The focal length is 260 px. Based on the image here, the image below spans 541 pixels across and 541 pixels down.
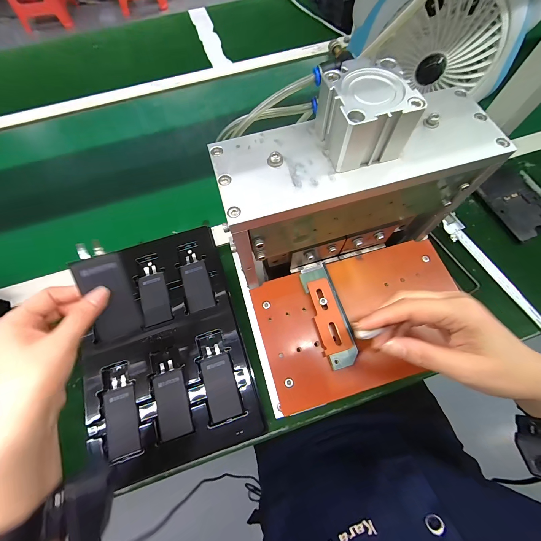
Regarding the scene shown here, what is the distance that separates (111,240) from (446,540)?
2.422ft

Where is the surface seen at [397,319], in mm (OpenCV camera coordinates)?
(98, 38, 200)

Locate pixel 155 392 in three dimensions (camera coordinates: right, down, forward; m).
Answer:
(-0.162, 0.170, 0.363)

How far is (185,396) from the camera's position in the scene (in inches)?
14.20

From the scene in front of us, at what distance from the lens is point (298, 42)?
693 mm

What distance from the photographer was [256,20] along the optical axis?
758 millimetres

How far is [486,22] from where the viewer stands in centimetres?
36.7

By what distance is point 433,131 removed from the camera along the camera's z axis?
0.209 m

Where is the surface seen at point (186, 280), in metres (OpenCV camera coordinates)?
(-0.138, 0.017, 0.426)

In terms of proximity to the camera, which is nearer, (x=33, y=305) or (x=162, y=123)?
(x=33, y=305)

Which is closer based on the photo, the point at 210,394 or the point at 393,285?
the point at 393,285

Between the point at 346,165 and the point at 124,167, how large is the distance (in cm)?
65.4

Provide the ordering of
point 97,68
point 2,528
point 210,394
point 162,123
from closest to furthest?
1. point 2,528
2. point 210,394
3. point 162,123
4. point 97,68

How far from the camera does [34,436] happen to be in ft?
0.650

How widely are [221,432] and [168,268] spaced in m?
0.259

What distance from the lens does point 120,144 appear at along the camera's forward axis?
2.035ft

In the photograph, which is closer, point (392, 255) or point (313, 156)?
point (313, 156)

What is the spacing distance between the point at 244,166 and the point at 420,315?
0.175 m

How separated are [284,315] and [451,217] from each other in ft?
1.255

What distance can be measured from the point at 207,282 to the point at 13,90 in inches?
37.16

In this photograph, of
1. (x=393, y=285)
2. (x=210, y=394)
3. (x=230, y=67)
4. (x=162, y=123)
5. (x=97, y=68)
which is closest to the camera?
(x=393, y=285)

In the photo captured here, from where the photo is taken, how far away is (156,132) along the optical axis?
612 millimetres

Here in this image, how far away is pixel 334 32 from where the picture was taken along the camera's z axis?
2.352ft
